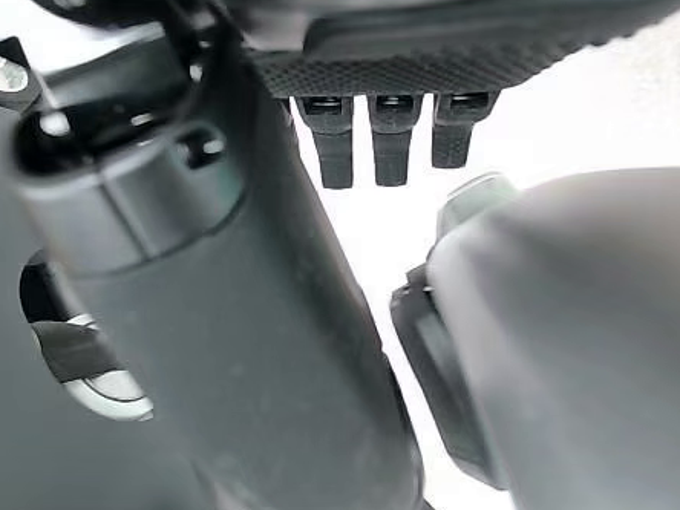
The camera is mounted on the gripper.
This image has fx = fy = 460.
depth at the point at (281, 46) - 0.065 metres
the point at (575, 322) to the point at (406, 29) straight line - 0.073 metres
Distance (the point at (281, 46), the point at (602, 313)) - 0.083 metres
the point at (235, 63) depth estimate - 0.060 metres
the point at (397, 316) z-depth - 0.191 metres
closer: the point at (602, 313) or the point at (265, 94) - the point at (265, 94)
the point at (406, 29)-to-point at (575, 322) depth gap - 0.041 metres
